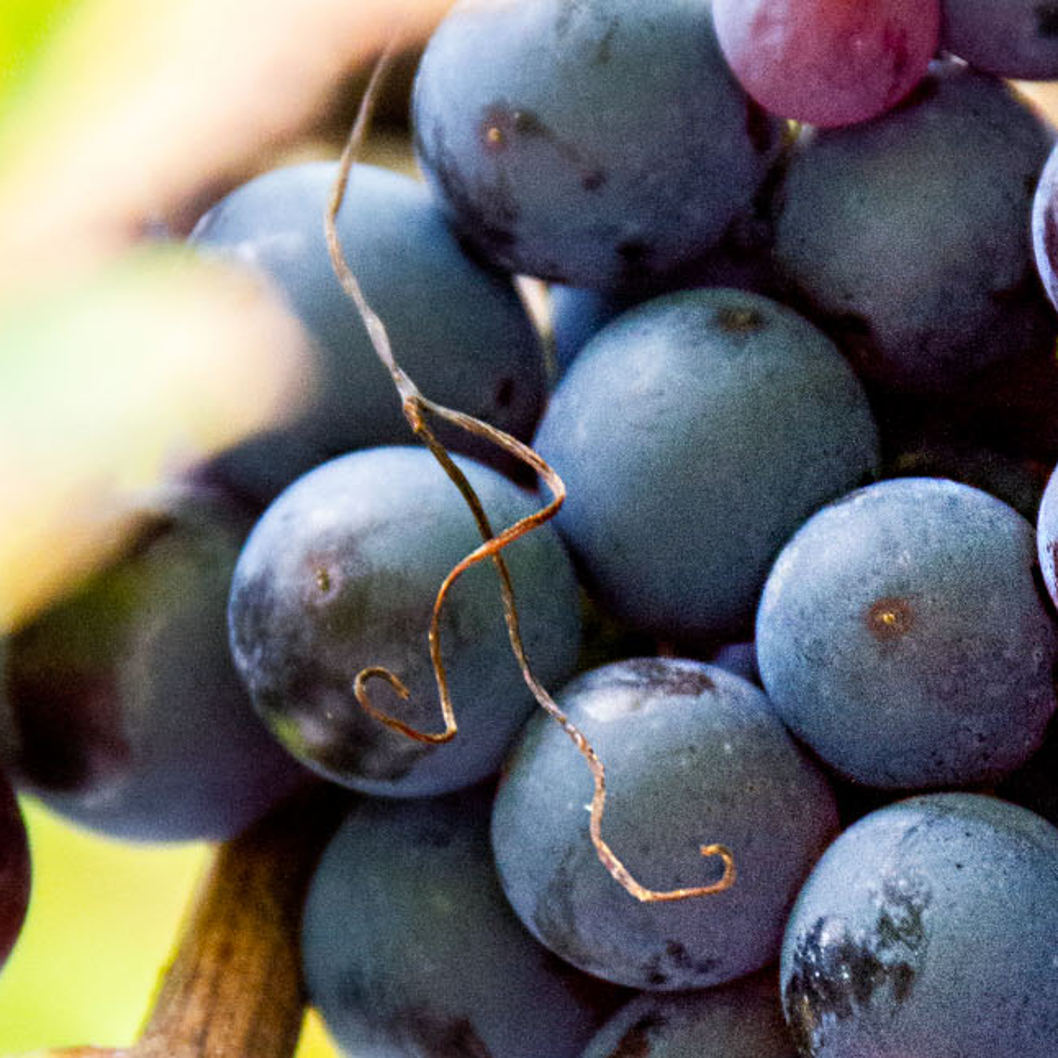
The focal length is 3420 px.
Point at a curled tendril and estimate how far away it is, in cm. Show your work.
Location: (482, 551)
Edges: (377, 59), (632, 898)
Apparent size = sqrt((632 - 377)**2 + (898 - 59)**2) = 877 px
True size ~ 4.0 cm
Distance = focal length * true size / apparent size = 3420 * 4.0 / 877 = 15.6 cm
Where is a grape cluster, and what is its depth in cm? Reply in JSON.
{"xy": [954, 809], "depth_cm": 15.1}
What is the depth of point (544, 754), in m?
0.15
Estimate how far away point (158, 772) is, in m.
0.17
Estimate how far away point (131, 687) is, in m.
0.17
